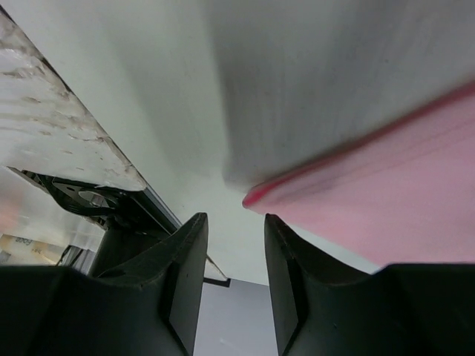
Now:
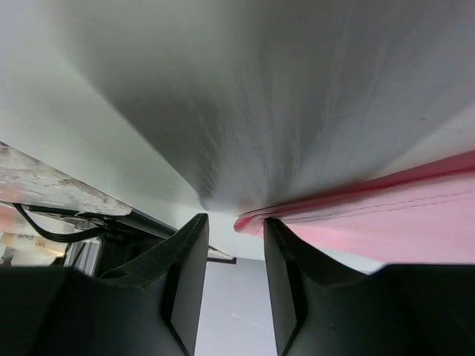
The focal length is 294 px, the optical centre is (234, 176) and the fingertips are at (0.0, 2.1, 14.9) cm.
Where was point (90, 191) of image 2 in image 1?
[118, 155]
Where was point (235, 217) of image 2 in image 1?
[244, 193]
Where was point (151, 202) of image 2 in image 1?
[166, 175]
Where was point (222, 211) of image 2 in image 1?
[233, 183]
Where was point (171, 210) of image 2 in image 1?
[183, 186]
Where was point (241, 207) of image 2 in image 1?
[251, 178]
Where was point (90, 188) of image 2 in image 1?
[119, 152]
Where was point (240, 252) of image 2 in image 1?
[234, 272]
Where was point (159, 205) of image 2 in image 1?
[173, 179]
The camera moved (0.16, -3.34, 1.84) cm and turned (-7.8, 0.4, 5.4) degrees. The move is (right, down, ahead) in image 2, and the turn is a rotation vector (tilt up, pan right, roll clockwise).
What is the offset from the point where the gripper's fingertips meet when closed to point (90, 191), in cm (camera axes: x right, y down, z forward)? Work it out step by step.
Match in image 1: (118, 155)
Lens distortion: small
With the camera's turn undone = (118, 155) rotated by (7.8, -0.4, -5.4) degrees = (110, 126)
Shift in y = 126 - 191 = -65 px
Pixels from centre = 126 - 176 = -50 px
Depth = (focal length · move down - pixels from centre · move ahead) / shift = (294 · (-3.34) - (-50) · 1.84) / (-65) = (-981.96 - (-92)) / (-65) = -889.96 / (-65) = 13.7 cm
Right of the camera = (x - centre x) · depth / focal length = (90 - 234) · 13.7 / 294 = -6.7 cm
Down from the camera = (y - centre y) · depth / focal length = (191 - 176) · 13.7 / 294 = 0.7 cm
From the fingertips = (right, down, depth) - fingertips = (-6.7, 0.7, 13.7) - (0.0, 2.1, 14.9) = (-6.7, -1.4, -1.2) cm
Would the fingertips close on that exact spot? no
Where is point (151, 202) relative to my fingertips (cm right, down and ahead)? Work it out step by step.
Match in image 1: (166, 175)
Lens distortion: small
With the camera's turn undone = (166, 175) rotated by (7.8, -0.4, -5.4) degrees = (162, 141)
Shift in y = 141 - 202 = -61 px
Pixels from centre = 141 - 176 = -35 px
Depth = (focal length · move down - pixels from centre · move ahead) / shift = (294 · (-3.34) - (-35) · 1.84) / (-61) = (-981.96 - (-64.4)) / (-61) = -917.56 / (-61) = 15.0 cm
Right of the camera = (x - centre x) · depth / focal length = (151 - 234) · 15.0 / 294 = -4.2 cm
Down from the camera = (y - centre y) · depth / focal length = (202 - 176) · 15.0 / 294 = 1.3 cm
From the fingertips = (right, down, depth) - fingertips = (-4.2, 1.3, 15.0) - (0.0, 2.1, 14.9) = (-4.2, -0.8, 0.1) cm
Would the fingertips close on that exact spot? maybe
